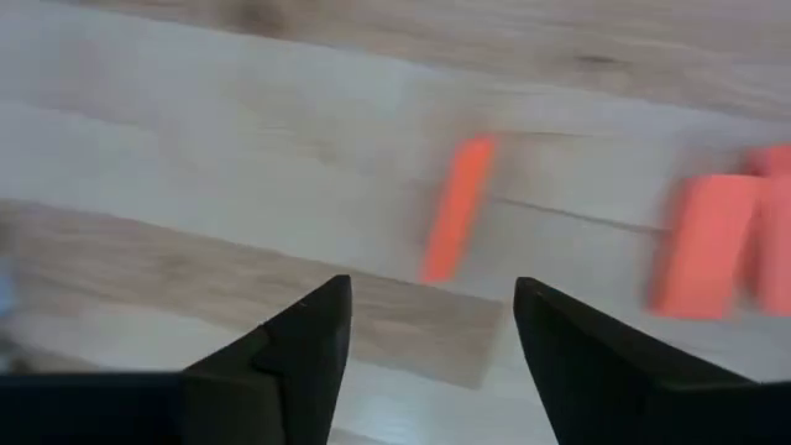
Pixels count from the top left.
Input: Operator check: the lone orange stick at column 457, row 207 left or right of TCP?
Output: Right
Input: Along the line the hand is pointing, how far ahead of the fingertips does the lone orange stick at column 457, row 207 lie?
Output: 5.4 centimetres
